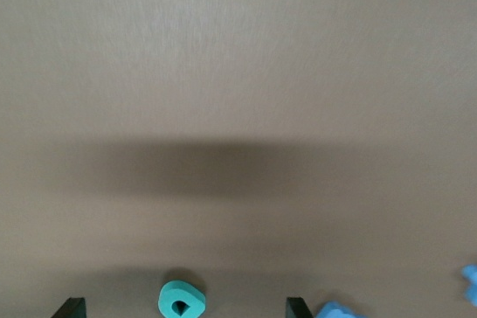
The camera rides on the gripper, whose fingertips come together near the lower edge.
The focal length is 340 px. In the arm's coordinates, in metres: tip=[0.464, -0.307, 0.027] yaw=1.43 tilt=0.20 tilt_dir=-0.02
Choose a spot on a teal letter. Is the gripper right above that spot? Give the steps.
Teal letter: at (180, 307)
Going straight down, the gripper lands at: (188, 270)
Offset right in the picture ≈ -0.006 m
Offset up in the picture ≈ -0.023 m
Picture right, in the arm's axes = (cos(yaw), sin(yaw)) = (cos(1.43), sin(1.43)) = (0.140, 0.990)
Picture up, in the arm's axes = (-sin(yaw), cos(yaw)) = (-0.990, 0.140)
Move = offset right * picture right + offset up * picture up = -0.006 * (0.140, 0.990) + (-0.023) * (-0.990, 0.140) = (0.022, -0.009) m
Goal = tip + move = (0.464, -0.307) + (0.022, -0.009) = (0.486, -0.316) m
Distance to move = sqrt(0.022^2 + (-0.009)^2) = 0.024 m
Lined up (within 0.02 m)? 0.024 >= 0.02, so no
